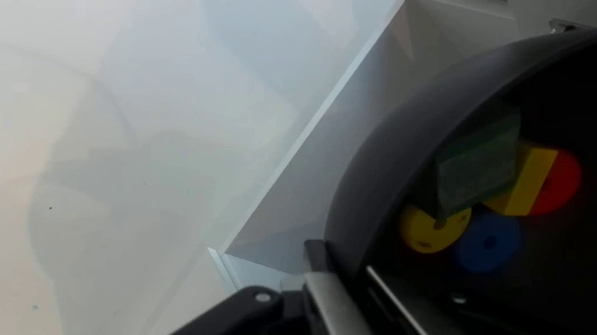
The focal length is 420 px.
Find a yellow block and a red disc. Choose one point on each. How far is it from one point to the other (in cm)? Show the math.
Yellow block: at (428, 234), depth ≈ 18.3 cm
Red disc: at (562, 182), depth ≈ 18.0 cm
Gap in the image plane ≈ 6.0 cm
Depth gap = 18.3 − 18.0 = 0.3 cm
Total distance = √(gap in the image plane² + depth gap²) = √(6.0² + 0.3²) = 6.0 cm
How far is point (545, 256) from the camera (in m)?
0.20
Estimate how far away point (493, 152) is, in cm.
15.3
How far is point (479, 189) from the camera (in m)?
0.16
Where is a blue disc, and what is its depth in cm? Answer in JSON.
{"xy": [490, 238], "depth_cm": 20.0}
